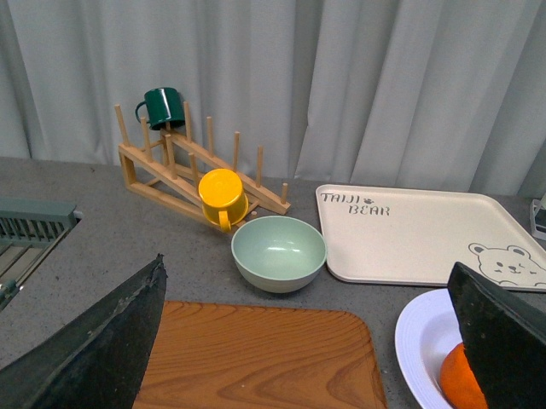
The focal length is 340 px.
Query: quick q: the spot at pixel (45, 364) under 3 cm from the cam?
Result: no
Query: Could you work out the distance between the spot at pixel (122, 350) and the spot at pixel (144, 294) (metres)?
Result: It's about 0.013 m.
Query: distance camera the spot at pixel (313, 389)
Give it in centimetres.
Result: 35.9 cm, roughly.
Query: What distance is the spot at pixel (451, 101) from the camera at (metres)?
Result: Roughly 0.650 m from the viewpoint.
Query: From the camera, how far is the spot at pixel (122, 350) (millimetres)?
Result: The camera is 76 mm from the spot at pixel (122, 350).
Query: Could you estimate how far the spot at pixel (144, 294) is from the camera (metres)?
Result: The camera is 0.083 m from the spot at pixel (144, 294).
